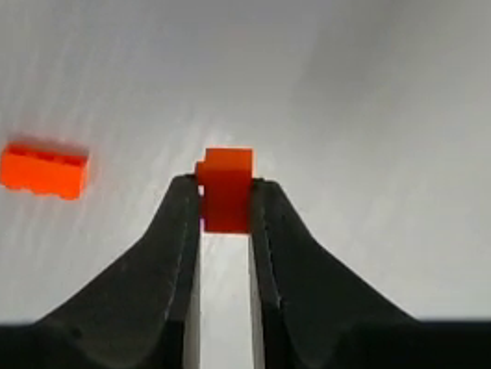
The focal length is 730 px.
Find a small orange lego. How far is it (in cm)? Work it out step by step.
Pixel: (39, 169)
Opposite edges: (38, 194), (46, 147)
Size in the image = √((46 − 38)² + (194 − 147)²) = 48 px
Real size ≈ 1.4 cm
Distance from the camera = focal length × real size ÷ size in the image = 730 × 1.4 ÷ 48 = 21.3 cm
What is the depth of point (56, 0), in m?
0.200
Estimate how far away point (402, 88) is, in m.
0.207
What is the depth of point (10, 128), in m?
0.210
